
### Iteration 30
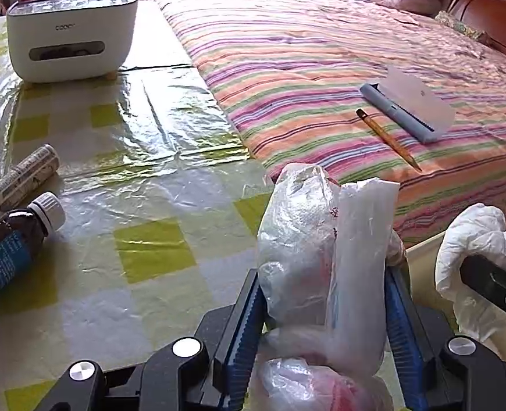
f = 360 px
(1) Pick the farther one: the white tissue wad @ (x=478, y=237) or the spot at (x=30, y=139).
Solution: the spot at (x=30, y=139)

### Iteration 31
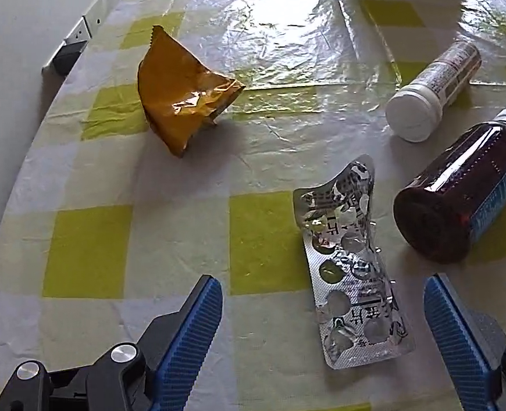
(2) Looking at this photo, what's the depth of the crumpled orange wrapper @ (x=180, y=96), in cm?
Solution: 21.3cm
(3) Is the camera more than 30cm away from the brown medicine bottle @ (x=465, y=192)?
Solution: no
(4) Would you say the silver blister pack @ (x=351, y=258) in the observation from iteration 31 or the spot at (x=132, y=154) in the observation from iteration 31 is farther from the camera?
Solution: the spot at (x=132, y=154) in the observation from iteration 31
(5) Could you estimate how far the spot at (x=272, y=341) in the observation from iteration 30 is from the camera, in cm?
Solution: 10.2cm
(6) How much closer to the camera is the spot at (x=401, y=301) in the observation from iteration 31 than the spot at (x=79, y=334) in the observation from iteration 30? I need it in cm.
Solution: 6.1cm
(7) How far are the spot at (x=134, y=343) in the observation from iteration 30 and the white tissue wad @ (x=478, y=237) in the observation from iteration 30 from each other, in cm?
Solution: 22.3cm
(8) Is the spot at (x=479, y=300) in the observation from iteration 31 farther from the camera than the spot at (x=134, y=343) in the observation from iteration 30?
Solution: no
